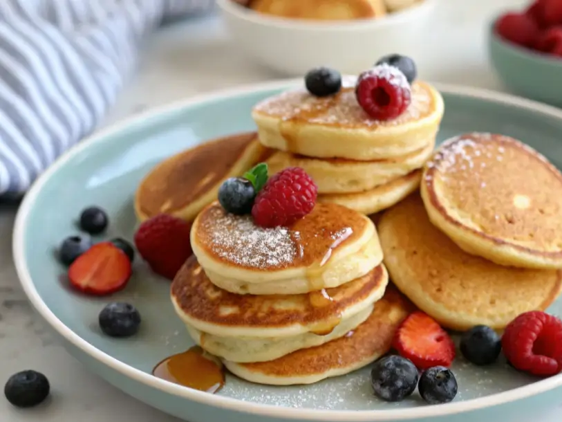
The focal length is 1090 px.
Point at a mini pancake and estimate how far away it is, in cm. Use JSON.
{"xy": [269, 315], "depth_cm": 34.8}
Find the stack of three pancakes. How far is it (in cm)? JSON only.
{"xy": [287, 294], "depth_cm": 35.2}
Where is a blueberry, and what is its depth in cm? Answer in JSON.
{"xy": [394, 378], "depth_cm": 33.8}
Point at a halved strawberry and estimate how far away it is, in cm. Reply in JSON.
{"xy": [424, 342], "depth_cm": 35.9}
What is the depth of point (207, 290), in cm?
36.3
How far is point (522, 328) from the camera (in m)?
0.351
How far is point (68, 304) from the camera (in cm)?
37.8
